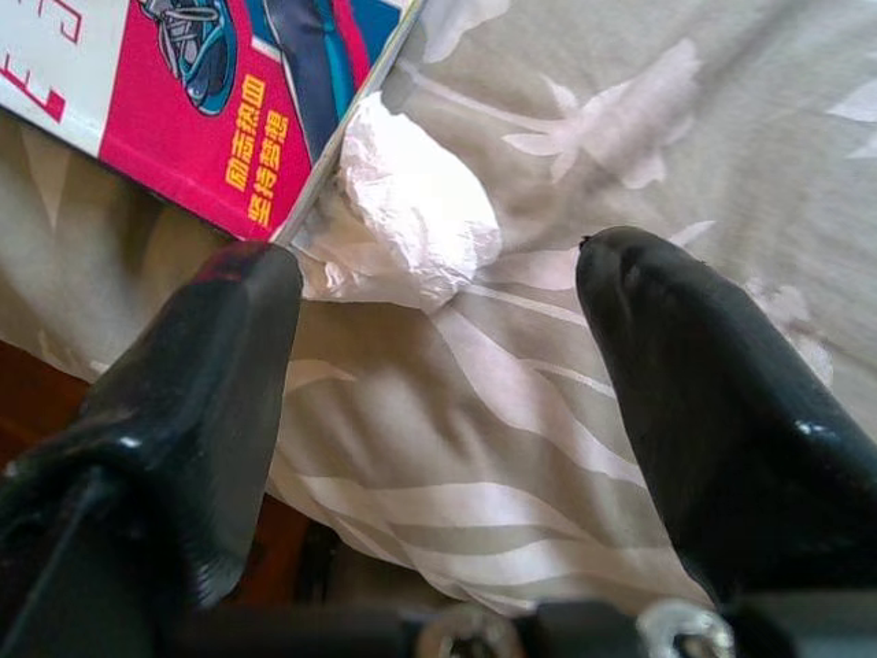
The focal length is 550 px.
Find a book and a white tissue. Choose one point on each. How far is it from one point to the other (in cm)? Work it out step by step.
Book: pixel (217, 102), depth: about 13.7 cm
White tissue: pixel (400, 232), depth: about 13.6 cm
Offset in the image plane: about 5.6 cm
Depth offset = 13.7 - 13.6 = 0.1 cm
Total distance = sqrt(offset in the image plane^2 + depth offset^2) = sqrt(5.6^2 + 0.1^2) = 5.6 cm
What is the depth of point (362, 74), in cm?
13.7
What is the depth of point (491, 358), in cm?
14.8
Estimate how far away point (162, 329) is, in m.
0.064
